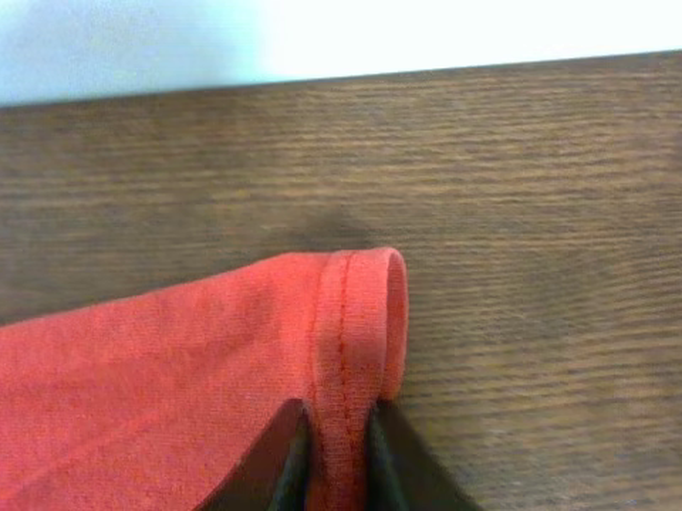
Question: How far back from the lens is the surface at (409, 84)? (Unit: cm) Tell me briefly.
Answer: The camera is separated from the surface at (409, 84) by 13.1 cm.

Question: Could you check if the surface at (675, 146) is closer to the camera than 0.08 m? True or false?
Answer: False

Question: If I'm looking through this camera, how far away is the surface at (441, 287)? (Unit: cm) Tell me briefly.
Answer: Seen from the camera, the surface at (441, 287) lies at a depth of 11.0 cm.

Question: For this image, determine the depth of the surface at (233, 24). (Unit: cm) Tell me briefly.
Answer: The distance between the lens and the surface at (233, 24) is 13.2 cm.

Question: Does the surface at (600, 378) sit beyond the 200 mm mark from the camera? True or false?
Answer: False

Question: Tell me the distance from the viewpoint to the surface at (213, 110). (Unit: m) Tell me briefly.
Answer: The depth of the surface at (213, 110) is 0.131 m.

